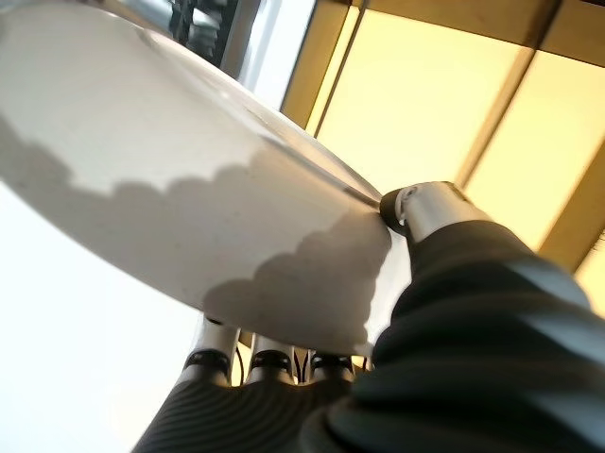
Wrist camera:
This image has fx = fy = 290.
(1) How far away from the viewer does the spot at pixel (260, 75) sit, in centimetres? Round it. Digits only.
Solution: 35
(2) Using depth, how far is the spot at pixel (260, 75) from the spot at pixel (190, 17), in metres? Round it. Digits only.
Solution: 0.09
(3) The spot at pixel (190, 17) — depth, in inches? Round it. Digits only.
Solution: 12
